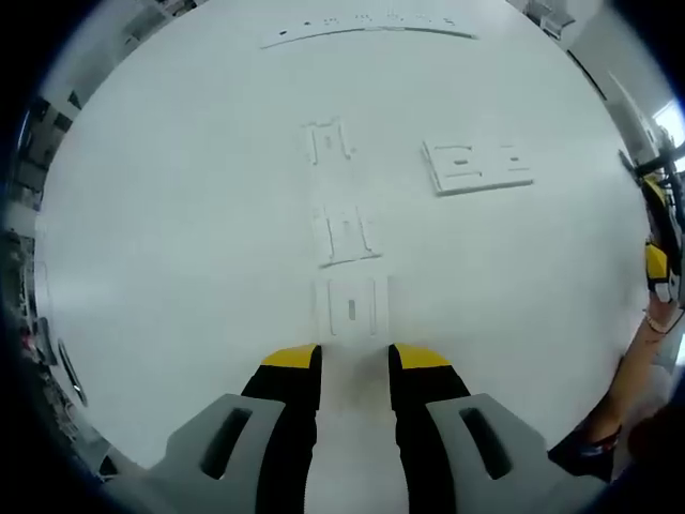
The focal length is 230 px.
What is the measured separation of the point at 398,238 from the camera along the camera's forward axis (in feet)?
0.452

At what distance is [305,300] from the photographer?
134 millimetres

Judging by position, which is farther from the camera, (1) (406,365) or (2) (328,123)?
(2) (328,123)

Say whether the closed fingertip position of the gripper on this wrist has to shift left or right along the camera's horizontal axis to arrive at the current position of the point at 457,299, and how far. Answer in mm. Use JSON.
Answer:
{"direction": "right", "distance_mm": 69}

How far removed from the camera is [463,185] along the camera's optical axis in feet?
0.465

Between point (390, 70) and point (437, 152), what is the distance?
0.104 meters

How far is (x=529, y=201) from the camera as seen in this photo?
14.0cm

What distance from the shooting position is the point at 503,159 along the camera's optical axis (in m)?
0.144

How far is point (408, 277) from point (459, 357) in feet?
0.214

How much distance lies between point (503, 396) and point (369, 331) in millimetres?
124

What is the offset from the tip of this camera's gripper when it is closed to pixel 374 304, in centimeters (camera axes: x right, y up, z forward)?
(1.5, 2.1, 0.8)

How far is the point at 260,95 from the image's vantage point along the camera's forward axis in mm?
159

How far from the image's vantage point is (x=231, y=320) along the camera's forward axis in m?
0.132

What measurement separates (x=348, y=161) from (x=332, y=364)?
13.3 centimetres

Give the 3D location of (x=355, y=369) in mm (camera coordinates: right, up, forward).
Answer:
(2, -71, 127)

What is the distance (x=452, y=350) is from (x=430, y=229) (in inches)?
3.15

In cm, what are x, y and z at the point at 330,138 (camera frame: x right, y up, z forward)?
(-1.6, 8.3, 14.9)

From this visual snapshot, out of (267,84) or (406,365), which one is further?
(267,84)

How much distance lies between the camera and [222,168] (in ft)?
0.485

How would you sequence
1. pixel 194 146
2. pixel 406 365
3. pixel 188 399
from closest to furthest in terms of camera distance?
pixel 406 365 < pixel 188 399 < pixel 194 146

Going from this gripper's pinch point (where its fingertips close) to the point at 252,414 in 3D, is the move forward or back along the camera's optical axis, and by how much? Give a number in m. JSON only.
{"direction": "back", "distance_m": 0.069}

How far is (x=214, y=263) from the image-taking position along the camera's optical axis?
138 millimetres

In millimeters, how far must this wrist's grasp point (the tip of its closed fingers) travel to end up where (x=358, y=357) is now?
14

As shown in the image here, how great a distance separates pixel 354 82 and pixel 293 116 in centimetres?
6.3

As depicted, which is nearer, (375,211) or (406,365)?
(406,365)

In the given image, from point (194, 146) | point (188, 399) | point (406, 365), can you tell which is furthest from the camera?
point (194, 146)

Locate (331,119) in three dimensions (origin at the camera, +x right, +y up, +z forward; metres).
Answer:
(-0.016, 0.103, 0.151)
